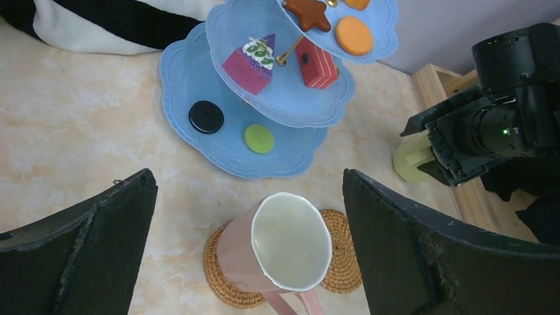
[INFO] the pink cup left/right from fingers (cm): right: 2.8
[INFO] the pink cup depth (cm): 34.3
